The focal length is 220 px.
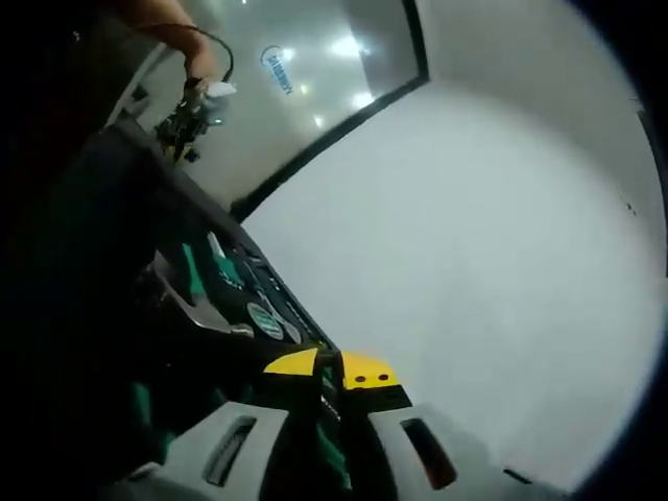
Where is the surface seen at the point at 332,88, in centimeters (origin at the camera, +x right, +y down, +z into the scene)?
(0.1, -76.4, 84.4)

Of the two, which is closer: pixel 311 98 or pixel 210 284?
pixel 210 284

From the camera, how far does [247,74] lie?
58.8 cm

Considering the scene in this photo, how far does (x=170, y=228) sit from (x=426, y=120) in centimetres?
117.2

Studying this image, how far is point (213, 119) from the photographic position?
26.2cm

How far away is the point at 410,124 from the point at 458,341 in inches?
38.80

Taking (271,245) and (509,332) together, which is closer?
(509,332)

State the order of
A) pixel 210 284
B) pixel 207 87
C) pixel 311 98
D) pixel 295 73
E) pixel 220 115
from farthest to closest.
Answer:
pixel 311 98, pixel 295 73, pixel 220 115, pixel 207 87, pixel 210 284

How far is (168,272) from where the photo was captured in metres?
0.129

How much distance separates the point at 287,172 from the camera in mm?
983

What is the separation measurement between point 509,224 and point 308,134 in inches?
36.79

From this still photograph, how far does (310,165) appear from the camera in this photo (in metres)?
0.990

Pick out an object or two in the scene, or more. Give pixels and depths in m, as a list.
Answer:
- pale floor [470, 261]: 0.580 m
- toolbox [209, 304]: 0.156 m

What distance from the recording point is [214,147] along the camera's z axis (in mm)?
707

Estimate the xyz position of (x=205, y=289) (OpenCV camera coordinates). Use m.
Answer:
(-0.110, 0.035, 0.167)

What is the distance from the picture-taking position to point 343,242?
0.748 metres

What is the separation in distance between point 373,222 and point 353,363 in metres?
0.685

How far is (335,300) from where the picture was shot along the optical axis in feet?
2.185
